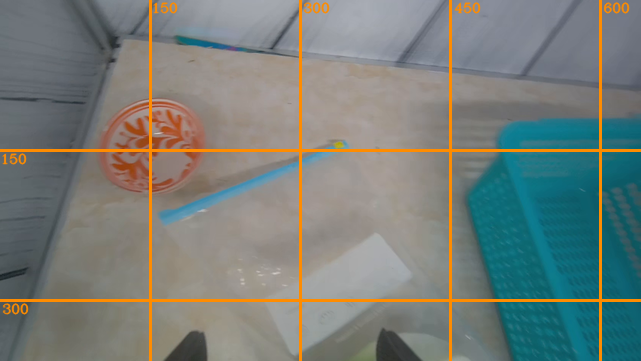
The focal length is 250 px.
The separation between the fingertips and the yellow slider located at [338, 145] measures 30.6 cm.
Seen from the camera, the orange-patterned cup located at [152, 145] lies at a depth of 32.9 cm.
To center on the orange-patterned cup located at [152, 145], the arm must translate left.
